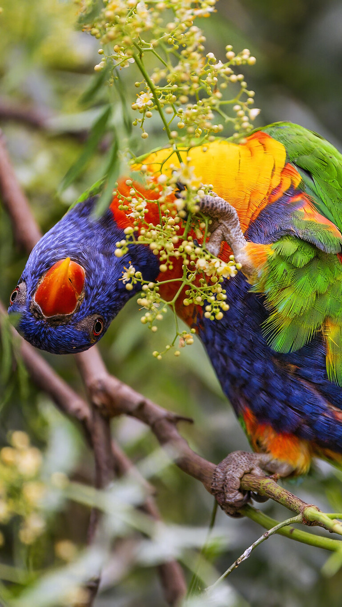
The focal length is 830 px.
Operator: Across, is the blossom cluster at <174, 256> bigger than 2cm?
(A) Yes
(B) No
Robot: A
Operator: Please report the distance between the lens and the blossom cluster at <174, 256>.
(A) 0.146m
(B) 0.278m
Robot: B
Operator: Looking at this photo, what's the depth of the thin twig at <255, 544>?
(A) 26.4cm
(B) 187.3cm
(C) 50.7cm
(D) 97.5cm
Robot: A
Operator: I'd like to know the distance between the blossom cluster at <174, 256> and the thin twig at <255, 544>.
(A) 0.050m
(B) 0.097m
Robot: B
